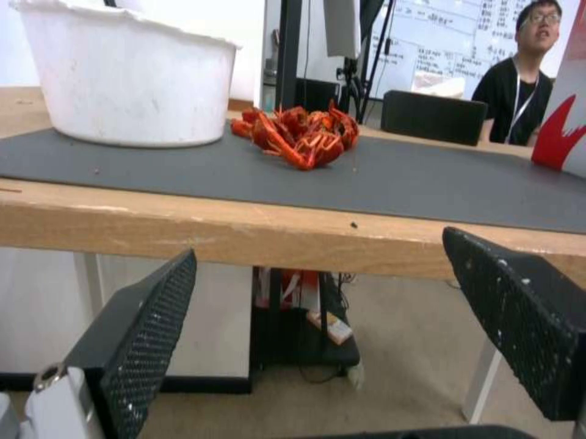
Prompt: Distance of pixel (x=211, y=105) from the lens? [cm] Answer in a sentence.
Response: It's roughly 32.7cm from the lens.

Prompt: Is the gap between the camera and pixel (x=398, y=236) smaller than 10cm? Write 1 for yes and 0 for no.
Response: 0

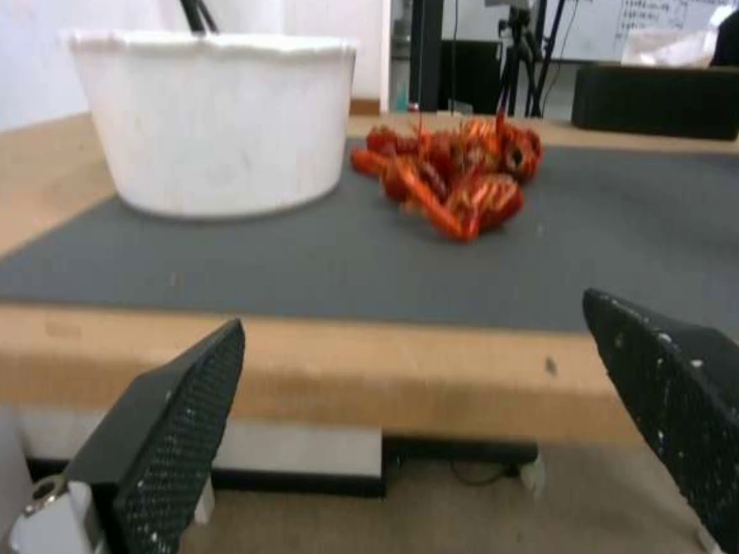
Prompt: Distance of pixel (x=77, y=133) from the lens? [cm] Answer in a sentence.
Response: It's roughly 54.6cm from the lens.

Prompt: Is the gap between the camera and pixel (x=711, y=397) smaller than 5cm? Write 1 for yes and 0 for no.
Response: 0

